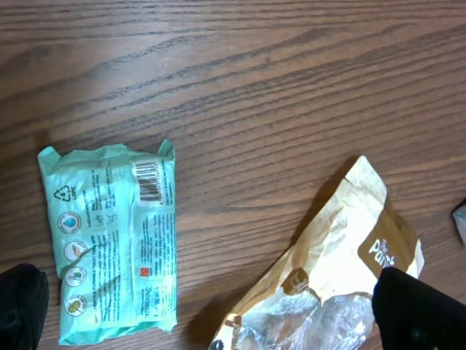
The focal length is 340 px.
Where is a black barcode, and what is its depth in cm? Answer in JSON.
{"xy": [147, 173], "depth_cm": 20.1}
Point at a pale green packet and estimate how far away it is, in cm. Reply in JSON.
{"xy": [109, 184], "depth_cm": 19.2}
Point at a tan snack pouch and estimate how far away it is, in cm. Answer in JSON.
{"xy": [306, 310], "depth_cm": 25.8}
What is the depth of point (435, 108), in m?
0.289
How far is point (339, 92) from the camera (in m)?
0.254
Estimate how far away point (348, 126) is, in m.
0.264
